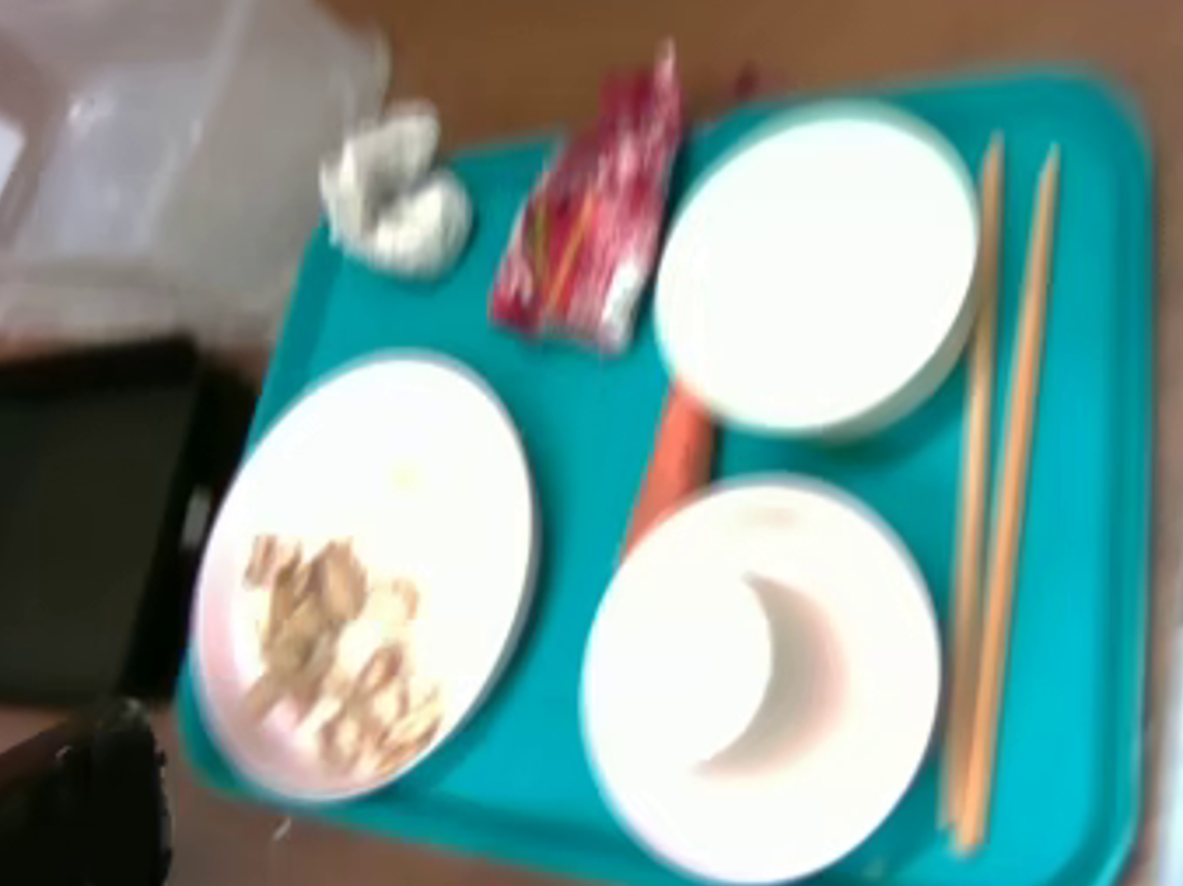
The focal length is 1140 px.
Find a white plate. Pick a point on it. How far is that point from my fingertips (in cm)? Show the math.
Where the fingertips would meet: at (698, 766), depth ≈ 9.5 cm
White plate: at (754, 821), depth ≈ 33.6 cm
Ahead = object depth - fingertip depth = 33.6 - 9.5 = 24.1 cm
Right of the fingertips ≈ 1.6 cm
Down from the fingertips ≈ 10.5 cm
Distance = √(ahead² + right² + down²) = √(24.1² + 1.6² + 10.5²) = 26.3 cm
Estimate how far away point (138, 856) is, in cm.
9.1
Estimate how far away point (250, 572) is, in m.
0.526
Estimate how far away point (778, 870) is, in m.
0.325
